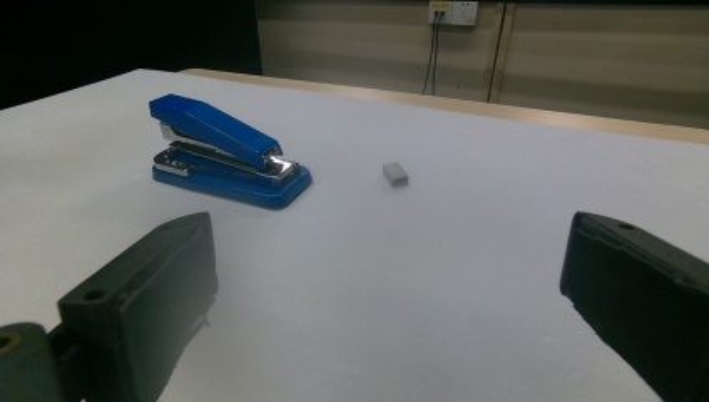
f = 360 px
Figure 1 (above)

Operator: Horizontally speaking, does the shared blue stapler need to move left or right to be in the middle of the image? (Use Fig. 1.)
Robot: right
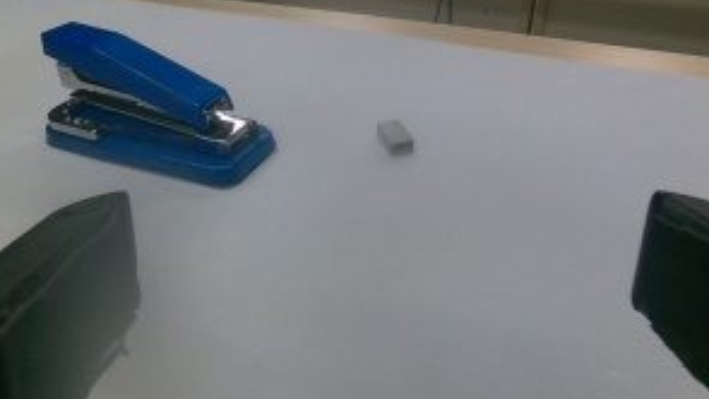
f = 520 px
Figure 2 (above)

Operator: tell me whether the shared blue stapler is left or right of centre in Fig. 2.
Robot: left
